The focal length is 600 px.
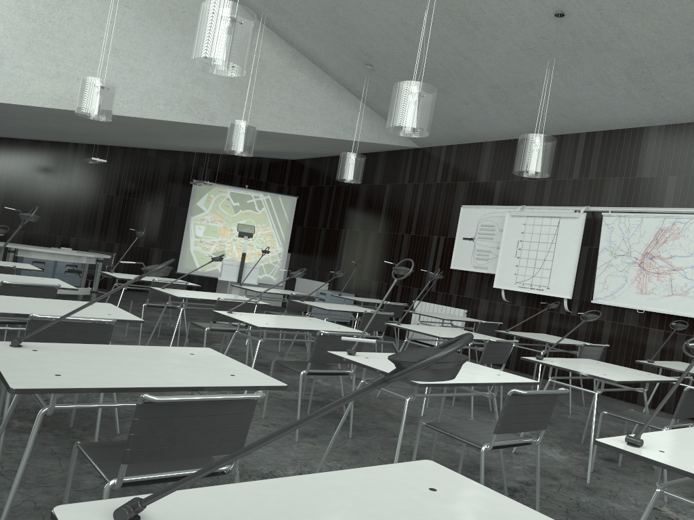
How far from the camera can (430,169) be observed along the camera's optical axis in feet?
32.7

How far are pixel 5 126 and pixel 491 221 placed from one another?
709cm

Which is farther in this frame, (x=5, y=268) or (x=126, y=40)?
(x=126, y=40)

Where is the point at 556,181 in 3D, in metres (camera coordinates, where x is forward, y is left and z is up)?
(8.05, -2.80, 1.06)

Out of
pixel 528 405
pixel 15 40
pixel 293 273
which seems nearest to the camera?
pixel 528 405

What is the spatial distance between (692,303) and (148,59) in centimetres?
688

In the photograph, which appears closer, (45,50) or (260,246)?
(45,50)

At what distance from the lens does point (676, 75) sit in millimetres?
6174

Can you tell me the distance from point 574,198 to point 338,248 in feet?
16.3

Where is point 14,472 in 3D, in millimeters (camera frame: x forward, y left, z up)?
(2669, 1476, -944)

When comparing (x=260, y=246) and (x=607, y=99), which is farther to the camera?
(x=260, y=246)

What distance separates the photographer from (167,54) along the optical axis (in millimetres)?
7553

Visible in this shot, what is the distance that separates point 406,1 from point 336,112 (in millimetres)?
2652

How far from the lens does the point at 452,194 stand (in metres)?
9.49

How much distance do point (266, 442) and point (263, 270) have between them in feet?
35.6

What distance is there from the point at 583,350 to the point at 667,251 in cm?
181

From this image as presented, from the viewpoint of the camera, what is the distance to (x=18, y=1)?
21.5 ft

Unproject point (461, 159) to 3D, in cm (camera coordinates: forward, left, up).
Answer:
(946, -181, 158)

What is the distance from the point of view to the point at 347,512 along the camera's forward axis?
1.16 metres

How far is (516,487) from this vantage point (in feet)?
11.3

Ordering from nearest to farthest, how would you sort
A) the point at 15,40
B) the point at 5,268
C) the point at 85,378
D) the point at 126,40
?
1. the point at 85,378
2. the point at 5,268
3. the point at 15,40
4. the point at 126,40

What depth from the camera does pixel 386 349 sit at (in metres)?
8.54

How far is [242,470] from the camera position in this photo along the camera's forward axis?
10.2ft
